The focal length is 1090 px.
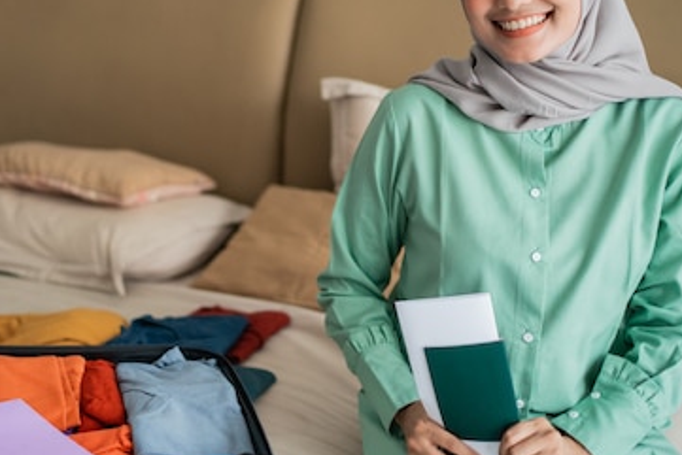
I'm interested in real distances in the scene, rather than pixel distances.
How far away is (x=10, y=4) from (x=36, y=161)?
63 centimetres

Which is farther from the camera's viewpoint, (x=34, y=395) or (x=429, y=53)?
(x=429, y=53)

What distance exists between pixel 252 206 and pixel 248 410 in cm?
129

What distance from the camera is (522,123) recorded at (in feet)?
4.70

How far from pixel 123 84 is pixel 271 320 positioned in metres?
0.99

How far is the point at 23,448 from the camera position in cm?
126

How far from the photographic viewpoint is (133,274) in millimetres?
2351

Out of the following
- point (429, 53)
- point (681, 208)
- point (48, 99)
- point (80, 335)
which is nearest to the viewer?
point (681, 208)

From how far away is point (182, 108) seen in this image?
2.73 meters

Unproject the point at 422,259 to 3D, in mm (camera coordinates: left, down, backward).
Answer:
(-107, 42, -1459)

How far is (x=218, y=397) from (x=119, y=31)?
156 centimetres

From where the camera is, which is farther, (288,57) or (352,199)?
(288,57)

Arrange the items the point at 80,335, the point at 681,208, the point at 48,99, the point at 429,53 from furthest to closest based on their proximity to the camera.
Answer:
the point at 48,99 → the point at 429,53 → the point at 80,335 → the point at 681,208

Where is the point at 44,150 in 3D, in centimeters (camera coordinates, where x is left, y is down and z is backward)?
(72, -19, -262)

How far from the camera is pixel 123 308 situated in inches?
87.9

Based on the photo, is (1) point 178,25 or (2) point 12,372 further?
(1) point 178,25

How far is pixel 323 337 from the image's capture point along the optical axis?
2063 mm

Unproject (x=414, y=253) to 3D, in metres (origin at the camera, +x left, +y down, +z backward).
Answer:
(-0.10, 0.04, -1.47)

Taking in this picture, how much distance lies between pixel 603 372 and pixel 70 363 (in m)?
0.72

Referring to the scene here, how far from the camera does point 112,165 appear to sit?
98.0 inches

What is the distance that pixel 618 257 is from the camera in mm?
1414

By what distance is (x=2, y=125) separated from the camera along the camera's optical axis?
9.80 ft

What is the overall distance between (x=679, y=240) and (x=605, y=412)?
241 mm
